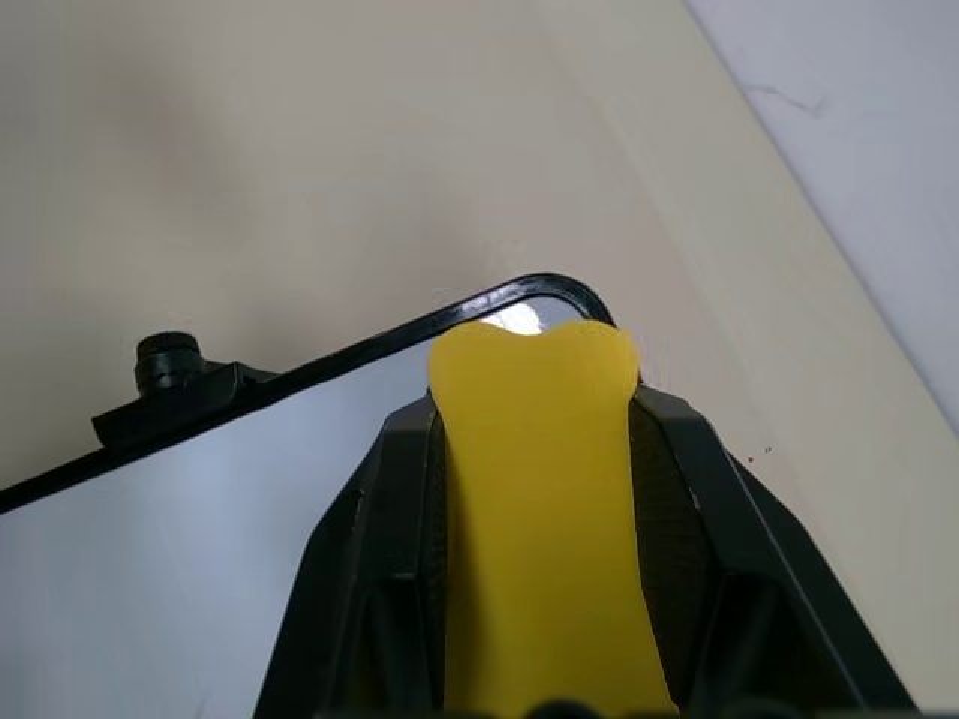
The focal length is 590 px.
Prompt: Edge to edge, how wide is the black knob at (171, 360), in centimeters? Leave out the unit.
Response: 1.4

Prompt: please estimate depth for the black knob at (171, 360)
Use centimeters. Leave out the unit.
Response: 12.5

